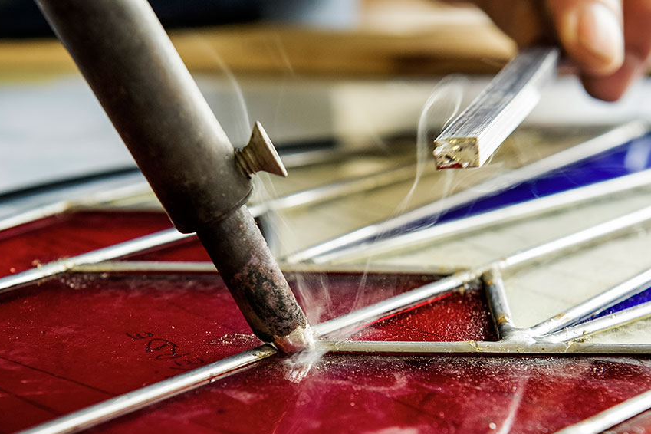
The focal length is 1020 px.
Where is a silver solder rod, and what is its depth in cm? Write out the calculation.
Pixel: (496, 110)
Edge pixels: (440, 169), (556, 48)
Size in pixels = √((556 - 440)² + (169 - 48)²) = 168 px
Physical size ≈ 3.6 cm
Depth = focal length · physical size / size in pixels = 1020 · 3.6 / 168 = 21.9 cm
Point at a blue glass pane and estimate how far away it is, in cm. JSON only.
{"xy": [615, 164], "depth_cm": 32.1}
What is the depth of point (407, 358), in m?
0.203
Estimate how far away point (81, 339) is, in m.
0.211
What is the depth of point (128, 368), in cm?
19.9
